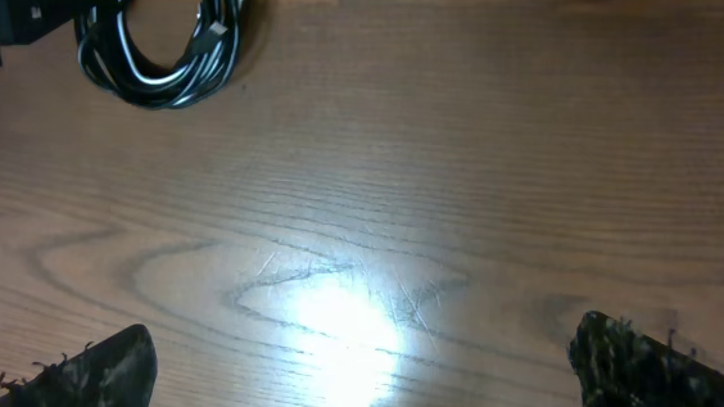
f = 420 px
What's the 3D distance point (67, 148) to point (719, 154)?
0.466 meters
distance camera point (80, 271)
0.352 meters
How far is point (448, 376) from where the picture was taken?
0.312 meters
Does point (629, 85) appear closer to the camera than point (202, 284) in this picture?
yep
